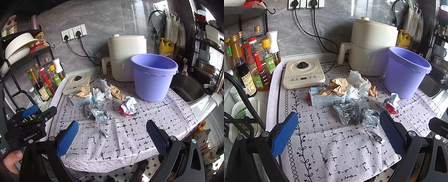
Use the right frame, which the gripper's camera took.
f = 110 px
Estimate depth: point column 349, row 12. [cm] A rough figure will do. about 45 cm
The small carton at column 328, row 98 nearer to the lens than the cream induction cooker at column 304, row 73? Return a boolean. true
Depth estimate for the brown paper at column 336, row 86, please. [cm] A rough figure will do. about 29 cm
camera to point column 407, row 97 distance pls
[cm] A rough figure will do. about 36 cm
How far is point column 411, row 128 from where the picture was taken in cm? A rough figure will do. about 27 cm
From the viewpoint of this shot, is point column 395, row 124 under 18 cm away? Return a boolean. true
